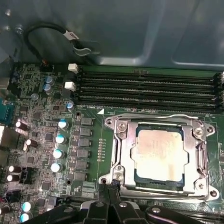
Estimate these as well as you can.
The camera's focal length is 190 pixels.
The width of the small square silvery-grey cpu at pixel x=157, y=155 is 0.050 metres.
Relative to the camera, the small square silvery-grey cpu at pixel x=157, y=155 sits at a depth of 0.169 metres.
